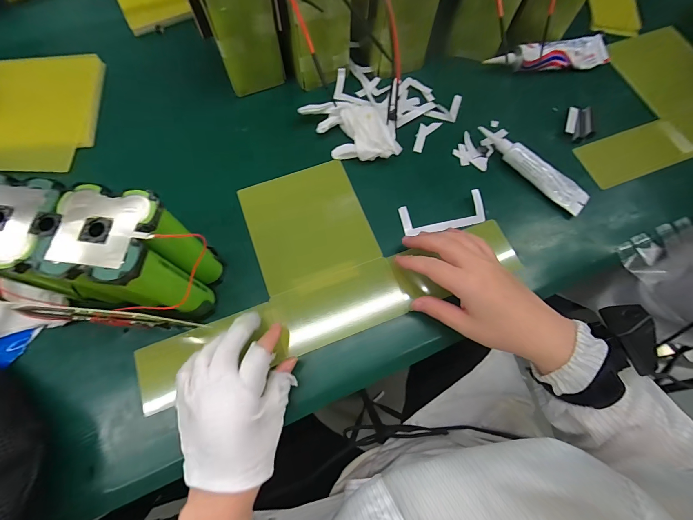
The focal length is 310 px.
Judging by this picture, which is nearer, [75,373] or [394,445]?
[75,373]

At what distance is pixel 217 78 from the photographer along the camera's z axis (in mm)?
435

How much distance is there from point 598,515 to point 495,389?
26.3 centimetres

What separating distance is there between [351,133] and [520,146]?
0.203 meters

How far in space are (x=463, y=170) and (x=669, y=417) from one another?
0.997 feet

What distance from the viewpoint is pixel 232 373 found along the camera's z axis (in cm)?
25.3

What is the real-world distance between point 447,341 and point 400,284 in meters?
0.074

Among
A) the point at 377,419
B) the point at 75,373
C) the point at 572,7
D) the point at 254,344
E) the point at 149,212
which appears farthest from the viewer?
the point at 377,419

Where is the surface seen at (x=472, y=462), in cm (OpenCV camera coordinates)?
(10.5, 16.8, 26.1)

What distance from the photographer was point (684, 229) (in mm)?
342

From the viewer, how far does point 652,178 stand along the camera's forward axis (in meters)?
0.402

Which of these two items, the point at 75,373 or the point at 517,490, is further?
the point at 75,373

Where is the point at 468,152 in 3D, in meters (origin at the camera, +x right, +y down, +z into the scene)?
(0.154, -0.137, 0.397)

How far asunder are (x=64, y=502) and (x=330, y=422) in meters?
0.644

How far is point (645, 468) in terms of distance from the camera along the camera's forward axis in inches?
9.54

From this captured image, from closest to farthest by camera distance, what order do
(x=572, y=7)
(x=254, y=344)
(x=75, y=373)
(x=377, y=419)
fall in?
(x=254, y=344) → (x=75, y=373) → (x=572, y=7) → (x=377, y=419)

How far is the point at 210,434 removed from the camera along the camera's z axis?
9.49 inches

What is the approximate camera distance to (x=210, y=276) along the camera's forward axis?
318 millimetres

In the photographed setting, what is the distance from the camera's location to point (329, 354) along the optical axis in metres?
0.316

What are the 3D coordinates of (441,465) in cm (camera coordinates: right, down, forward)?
(8.3, 17.9, 27.3)

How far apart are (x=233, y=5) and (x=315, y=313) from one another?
0.328 meters

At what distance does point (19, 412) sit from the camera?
0.263 m

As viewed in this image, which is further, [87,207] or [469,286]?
[469,286]
